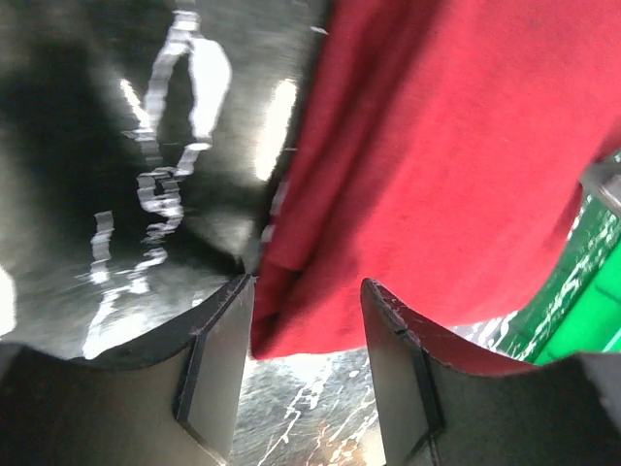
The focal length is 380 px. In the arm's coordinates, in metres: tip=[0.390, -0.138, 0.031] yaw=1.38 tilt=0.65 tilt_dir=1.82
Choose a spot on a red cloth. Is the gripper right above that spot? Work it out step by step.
Red cloth: at (458, 116)
Spot straight below the gripper: (307, 285)
Offset right in the image: about 0.058 m
Offset up in the image: about 0.060 m
Image right, in the arm's axes = (cos(yaw), sin(yaw)) = (cos(1.38), sin(1.38)) = (0.190, 0.982)
Image up, in the arm's axes = (-sin(yaw), cos(yaw)) = (-0.982, 0.190)
Move = offset right * image right + offset up * image up = 0.058 * (0.190, 0.982) + 0.060 * (-0.982, 0.190) = (-0.048, 0.068) m
Target = tip + move = (0.390, -0.138) + (-0.048, 0.068) = (0.342, -0.070) m
Distance to move = sqrt((-0.048)^2 + 0.068^2) = 0.083 m
Lined up (within 0.02 m)? 0.083 >= 0.02, so no
